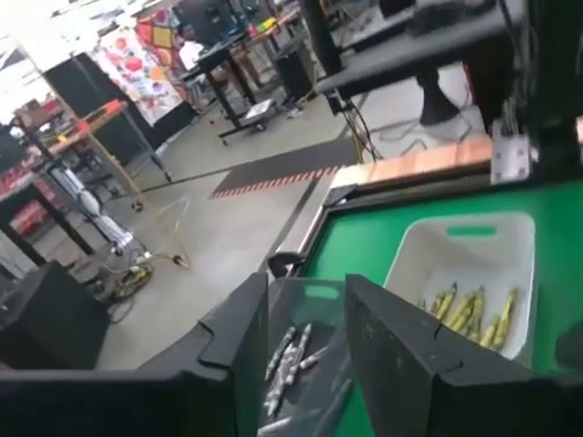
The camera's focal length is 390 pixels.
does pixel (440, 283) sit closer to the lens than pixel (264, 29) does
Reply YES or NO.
YES

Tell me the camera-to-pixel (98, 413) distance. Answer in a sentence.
It's roughly 34 millimetres from the lens.

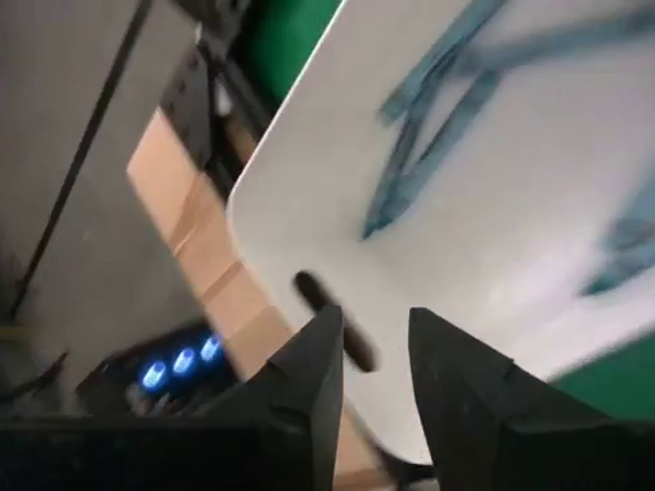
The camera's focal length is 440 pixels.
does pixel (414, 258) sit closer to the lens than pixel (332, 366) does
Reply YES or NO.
NO

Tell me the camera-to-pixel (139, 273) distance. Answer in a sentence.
It's roughly 2080 millimetres from the lens.

